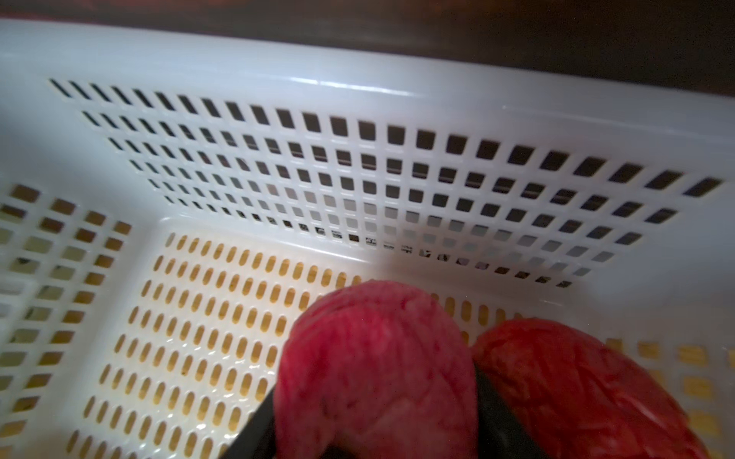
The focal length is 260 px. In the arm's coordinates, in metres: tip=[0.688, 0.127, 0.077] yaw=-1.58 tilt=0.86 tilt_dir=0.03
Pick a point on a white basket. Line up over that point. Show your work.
White basket: pixel (539, 195)
Going straight down, the gripper lands at: (377, 363)
Error right in the image ≈ 0.060 m
Error up in the image ≈ 0.056 m
Image right, in the arm's axes = (cos(yaw), sin(yaw)) = (cos(-1.58), sin(-1.58)) = (-0.009, -1.000)
Image up, in the arm's axes = (-sin(yaw), cos(yaw)) = (1.000, -0.009)
Move = error right × image right + error up × image up = 0.060 × (-0.009, -1.000) + 0.056 × (1.000, -0.009) = (0.055, -0.061) m
New position = tip + move = (0.688, 0.127) + (0.055, -0.061) = (0.743, 0.066) m
Distance to move = √(0.055² + (-0.061)²) = 0.082 m
Lined up before the move (within 0.02 m)? 0.082 ≥ 0.02, so no
